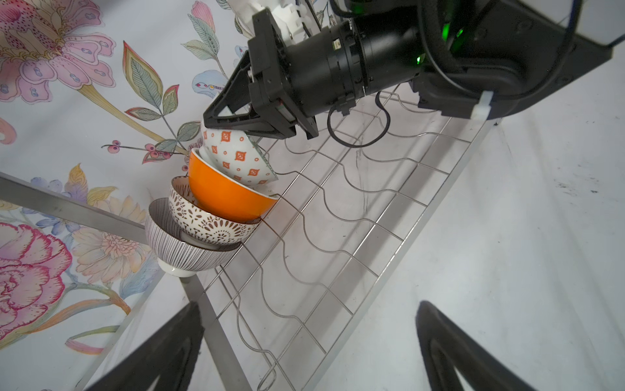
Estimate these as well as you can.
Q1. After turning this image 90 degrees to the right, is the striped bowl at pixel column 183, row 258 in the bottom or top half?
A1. top

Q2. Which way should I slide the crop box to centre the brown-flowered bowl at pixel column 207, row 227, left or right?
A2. left

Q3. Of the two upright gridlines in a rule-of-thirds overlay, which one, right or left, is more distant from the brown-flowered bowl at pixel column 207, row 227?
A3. right

